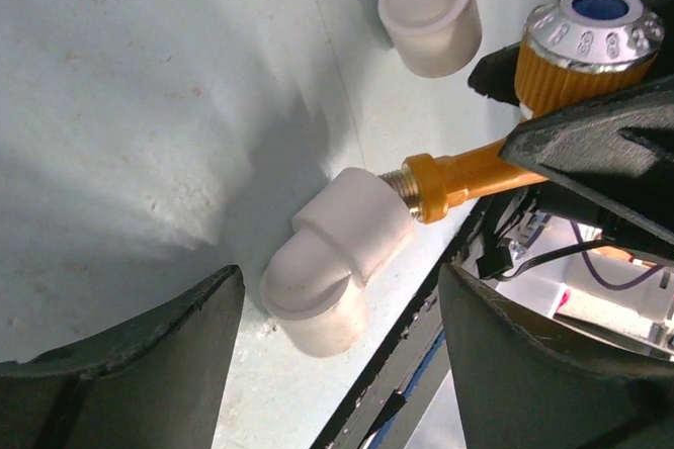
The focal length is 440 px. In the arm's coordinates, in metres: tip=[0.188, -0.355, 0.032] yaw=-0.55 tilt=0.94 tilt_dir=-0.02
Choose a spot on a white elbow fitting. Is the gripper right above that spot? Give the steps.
White elbow fitting: pixel (354, 223)
Spot straight below the gripper: (337, 272)
Gap right in the image ≈ 0.009 m
Gap up in the image ≈ 0.015 m
Image right, in the arm's axes = (cos(yaw), sin(yaw)) = (cos(-0.55), sin(-0.55)) = (0.853, -0.523)
Image up, in the arm's axes = (-sin(yaw), cos(yaw)) = (0.523, 0.853)
Move = gap right × image right + gap up × image up = 0.009 × (0.853, -0.523) + 0.015 × (0.523, 0.853) = (0.016, 0.008) m
New position = tip + move = (0.188, -0.355) + (0.016, 0.008) = (0.204, -0.347) m
Length of the move = √(0.016² + 0.008²) = 0.018 m
Lined up (within 0.02 m)? 0.018 < 0.02, so yes
